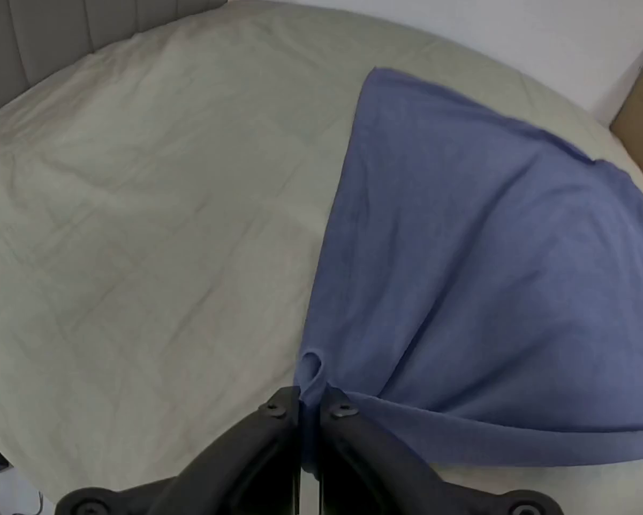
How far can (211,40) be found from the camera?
427 millimetres

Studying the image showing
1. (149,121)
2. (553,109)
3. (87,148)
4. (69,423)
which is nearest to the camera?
(69,423)

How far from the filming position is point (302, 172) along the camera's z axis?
23.3 cm

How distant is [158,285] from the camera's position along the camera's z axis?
158mm

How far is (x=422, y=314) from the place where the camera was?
0.174 m

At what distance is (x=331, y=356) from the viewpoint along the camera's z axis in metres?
0.150

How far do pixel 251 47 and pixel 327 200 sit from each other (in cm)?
37.8

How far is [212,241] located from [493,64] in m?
0.959

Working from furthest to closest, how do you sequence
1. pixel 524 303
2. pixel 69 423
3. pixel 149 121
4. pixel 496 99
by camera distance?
1. pixel 496 99
2. pixel 149 121
3. pixel 524 303
4. pixel 69 423

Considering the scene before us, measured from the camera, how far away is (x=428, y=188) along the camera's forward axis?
0.247 m

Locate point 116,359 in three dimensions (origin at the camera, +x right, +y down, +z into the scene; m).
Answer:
(-0.105, 0.053, 0.128)

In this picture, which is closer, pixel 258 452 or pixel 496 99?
pixel 258 452

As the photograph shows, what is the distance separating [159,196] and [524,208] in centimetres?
32.4

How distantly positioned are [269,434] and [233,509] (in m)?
0.025

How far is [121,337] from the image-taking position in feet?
0.445

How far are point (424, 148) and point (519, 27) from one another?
959mm

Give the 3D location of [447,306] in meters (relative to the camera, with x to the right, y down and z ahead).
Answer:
(0.081, 0.031, 0.182)

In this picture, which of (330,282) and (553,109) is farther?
(553,109)

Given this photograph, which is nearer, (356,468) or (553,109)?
(356,468)

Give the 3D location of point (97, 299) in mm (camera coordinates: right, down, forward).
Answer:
(-130, 24, 145)

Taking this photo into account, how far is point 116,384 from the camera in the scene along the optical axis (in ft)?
0.397

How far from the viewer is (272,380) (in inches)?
5.46

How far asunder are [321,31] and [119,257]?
0.616 m
